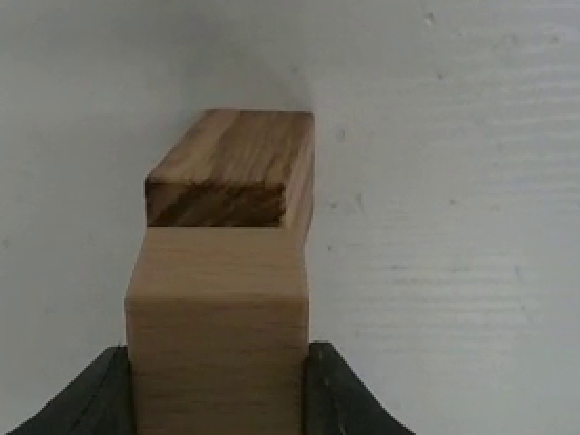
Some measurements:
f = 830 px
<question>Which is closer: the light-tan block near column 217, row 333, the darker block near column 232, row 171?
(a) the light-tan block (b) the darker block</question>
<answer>(a)</answer>
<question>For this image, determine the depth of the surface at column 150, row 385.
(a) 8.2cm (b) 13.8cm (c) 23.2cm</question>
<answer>(b)</answer>
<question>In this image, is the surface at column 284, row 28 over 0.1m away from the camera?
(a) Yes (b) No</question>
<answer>(a)</answer>
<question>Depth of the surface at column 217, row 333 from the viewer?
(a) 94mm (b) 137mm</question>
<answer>(b)</answer>
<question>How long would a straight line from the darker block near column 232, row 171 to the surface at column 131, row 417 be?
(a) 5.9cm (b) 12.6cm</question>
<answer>(a)</answer>
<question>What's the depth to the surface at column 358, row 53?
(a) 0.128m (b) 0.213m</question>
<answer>(b)</answer>
